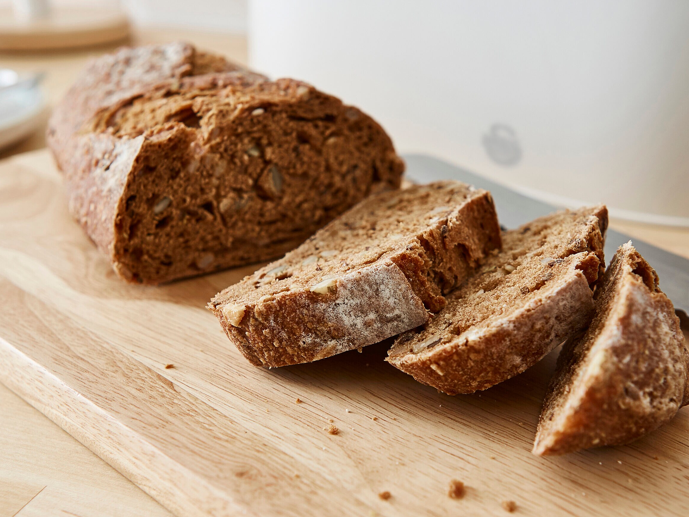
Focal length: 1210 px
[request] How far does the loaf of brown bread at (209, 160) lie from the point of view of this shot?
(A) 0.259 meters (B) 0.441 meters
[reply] B
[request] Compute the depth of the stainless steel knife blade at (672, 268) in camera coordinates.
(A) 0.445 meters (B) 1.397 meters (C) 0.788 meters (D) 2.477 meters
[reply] A
